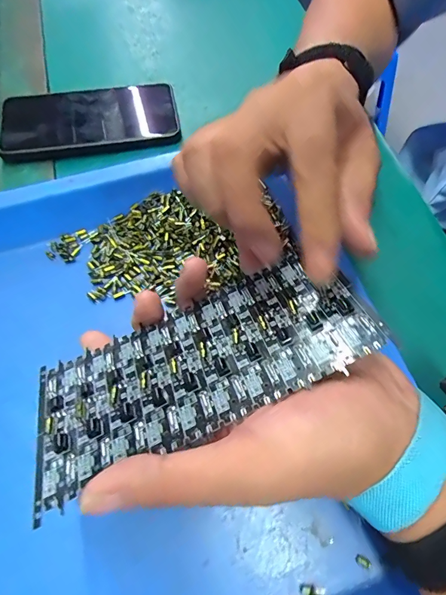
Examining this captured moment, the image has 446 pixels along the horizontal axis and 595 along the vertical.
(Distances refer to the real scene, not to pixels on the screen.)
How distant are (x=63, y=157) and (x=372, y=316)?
1.049ft

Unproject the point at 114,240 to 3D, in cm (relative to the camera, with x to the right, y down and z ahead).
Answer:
(-8.6, -4.5, 30.9)

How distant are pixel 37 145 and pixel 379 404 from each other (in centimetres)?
34.9

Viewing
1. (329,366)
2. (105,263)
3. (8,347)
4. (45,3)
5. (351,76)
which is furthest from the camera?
(45,3)

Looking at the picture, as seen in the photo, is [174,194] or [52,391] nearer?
[52,391]

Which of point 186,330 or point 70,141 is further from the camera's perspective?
point 70,141

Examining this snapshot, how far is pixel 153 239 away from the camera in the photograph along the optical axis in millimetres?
305

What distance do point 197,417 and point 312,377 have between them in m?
0.052

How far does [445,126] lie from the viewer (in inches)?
15.93

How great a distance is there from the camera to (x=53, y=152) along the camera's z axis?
35.5 cm

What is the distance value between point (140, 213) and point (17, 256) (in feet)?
0.345

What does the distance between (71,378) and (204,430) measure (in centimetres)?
8.3

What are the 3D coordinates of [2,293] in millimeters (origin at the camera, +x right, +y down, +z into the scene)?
(-183, -3, 329)

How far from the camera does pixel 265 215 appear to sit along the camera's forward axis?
17.1cm

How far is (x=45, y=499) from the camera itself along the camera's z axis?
0.160m

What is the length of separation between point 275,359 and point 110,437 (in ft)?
0.266

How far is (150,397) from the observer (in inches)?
7.01

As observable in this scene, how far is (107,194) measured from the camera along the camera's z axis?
1.004 ft

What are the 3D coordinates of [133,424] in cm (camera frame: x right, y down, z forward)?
(-4.0, 5.7, 17.2)

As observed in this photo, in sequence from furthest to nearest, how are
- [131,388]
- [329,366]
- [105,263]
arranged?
[105,263], [131,388], [329,366]

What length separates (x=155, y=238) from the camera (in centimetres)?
30.4

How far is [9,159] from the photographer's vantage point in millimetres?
355

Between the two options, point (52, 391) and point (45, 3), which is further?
point (45, 3)
